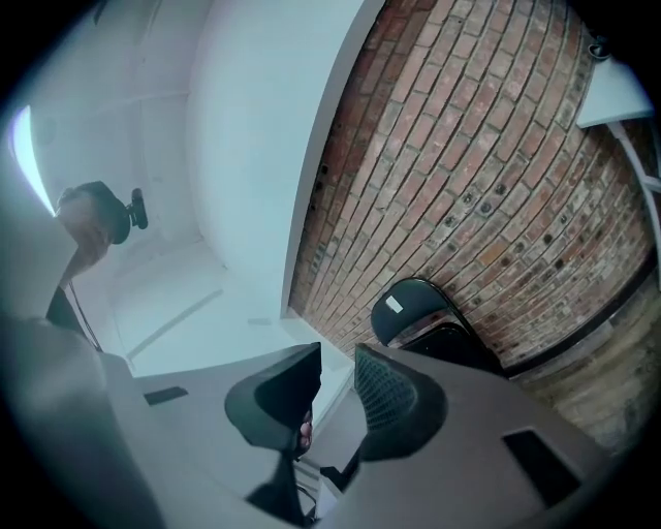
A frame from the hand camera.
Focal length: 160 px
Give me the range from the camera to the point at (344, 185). Its depth is about 567 millimeters.
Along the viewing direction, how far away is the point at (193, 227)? Its depth is about 1592 millimeters.
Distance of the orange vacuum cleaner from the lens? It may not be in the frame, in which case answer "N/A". N/A
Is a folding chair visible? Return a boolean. true
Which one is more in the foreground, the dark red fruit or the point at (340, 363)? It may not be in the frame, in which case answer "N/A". N/A
